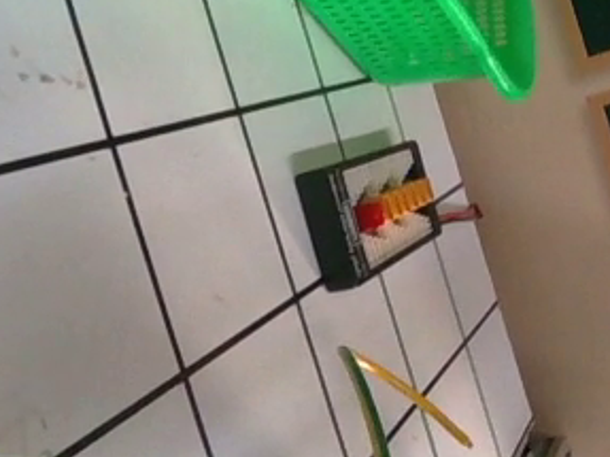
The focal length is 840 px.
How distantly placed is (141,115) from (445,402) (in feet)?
1.03

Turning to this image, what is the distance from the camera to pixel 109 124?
1.120ft

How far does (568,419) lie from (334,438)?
391 millimetres

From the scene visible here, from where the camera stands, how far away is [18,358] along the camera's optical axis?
282 millimetres

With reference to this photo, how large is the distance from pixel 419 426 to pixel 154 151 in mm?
263

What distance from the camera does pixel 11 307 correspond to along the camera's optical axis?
284mm

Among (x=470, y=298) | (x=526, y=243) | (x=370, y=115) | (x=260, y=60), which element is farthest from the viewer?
(x=526, y=243)

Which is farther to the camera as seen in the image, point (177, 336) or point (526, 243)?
point (526, 243)

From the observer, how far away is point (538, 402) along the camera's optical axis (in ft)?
2.53

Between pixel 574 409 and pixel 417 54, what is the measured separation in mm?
395

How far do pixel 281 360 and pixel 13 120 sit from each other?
0.594ft

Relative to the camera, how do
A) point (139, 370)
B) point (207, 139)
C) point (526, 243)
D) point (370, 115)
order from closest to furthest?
1. point (139, 370)
2. point (207, 139)
3. point (370, 115)
4. point (526, 243)

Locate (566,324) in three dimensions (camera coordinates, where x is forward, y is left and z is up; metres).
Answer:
(0.743, -0.225, -0.081)

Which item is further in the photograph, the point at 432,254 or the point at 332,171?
the point at 432,254

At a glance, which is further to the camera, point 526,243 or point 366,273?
point 526,243

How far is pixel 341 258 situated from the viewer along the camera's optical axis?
0.46 m

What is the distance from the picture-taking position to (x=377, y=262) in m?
0.48

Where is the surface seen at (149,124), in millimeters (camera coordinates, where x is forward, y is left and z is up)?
(363, 68, 46)

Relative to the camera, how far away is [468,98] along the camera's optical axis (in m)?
0.73

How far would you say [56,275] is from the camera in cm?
30.3

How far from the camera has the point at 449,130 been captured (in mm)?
747

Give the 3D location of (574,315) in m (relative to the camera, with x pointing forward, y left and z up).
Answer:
(0.738, -0.230, -0.073)

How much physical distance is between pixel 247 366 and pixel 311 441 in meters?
0.06
